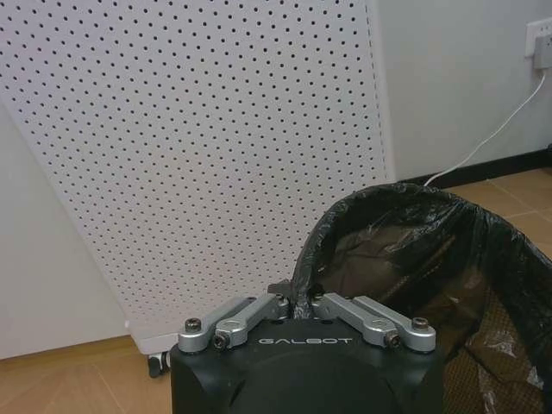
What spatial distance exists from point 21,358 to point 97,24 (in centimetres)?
84.7

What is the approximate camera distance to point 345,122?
49.1 centimetres

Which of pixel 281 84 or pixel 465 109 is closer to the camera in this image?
pixel 281 84

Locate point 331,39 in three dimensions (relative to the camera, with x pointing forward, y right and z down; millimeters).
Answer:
(442, 71, -228)

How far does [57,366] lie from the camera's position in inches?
31.40

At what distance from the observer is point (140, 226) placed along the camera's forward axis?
0.558 meters

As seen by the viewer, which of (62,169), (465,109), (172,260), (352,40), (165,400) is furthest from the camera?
(465,109)

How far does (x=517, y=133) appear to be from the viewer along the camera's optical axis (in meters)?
1.048

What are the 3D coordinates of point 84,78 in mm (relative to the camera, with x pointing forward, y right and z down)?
(456, -260, -182)

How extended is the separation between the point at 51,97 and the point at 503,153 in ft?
3.957

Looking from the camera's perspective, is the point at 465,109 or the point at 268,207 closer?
the point at 268,207

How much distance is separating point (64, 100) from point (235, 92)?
0.784 ft

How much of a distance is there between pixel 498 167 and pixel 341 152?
0.856m

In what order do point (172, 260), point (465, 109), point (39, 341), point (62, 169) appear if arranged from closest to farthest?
point (62, 169) → point (172, 260) → point (39, 341) → point (465, 109)

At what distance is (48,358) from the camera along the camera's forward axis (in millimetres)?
832

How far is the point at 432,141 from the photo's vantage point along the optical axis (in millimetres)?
1059

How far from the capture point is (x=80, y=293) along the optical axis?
26.38 inches

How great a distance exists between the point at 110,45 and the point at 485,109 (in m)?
1.025

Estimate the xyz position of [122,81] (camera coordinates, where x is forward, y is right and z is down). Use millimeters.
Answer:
(458, -210, -179)

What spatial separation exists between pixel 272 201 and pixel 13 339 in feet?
2.145

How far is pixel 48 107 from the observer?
471mm

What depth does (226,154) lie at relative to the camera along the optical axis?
0.507 meters

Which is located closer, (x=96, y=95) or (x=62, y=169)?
(x=96, y=95)
